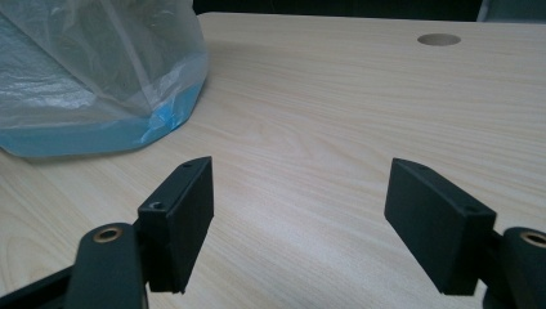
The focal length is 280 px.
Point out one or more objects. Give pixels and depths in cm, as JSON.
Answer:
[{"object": "bag", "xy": [97, 71], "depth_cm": 26.4}]

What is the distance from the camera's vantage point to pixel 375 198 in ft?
0.587

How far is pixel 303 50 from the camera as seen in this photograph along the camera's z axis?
15.74 inches

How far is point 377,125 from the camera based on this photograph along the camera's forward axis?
0.239 meters

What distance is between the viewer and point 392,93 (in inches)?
10.90

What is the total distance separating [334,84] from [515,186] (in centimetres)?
18.6

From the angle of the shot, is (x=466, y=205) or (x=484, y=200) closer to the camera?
(x=466, y=205)

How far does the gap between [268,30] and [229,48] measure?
94 mm

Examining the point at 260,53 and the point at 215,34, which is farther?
the point at 215,34

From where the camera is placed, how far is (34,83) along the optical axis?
0.802 ft

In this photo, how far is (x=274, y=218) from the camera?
0.581 feet

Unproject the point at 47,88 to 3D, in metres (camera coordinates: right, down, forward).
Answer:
(-0.202, -0.059, 0.249)

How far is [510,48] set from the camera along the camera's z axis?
0.319 metres

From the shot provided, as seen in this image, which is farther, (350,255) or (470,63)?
(470,63)

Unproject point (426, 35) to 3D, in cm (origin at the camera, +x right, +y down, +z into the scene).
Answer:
(21.5, -16.5, 38.6)

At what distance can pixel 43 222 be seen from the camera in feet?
0.670

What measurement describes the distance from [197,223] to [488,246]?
7.4cm

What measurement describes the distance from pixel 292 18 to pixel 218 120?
36.2cm
